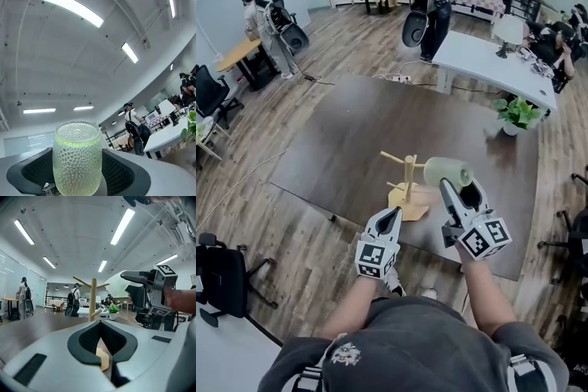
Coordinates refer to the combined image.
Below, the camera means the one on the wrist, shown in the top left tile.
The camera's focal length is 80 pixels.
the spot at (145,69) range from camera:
3.9 m
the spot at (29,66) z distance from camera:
1.9 m
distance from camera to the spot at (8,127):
1.8 m
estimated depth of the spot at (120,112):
5.8 m
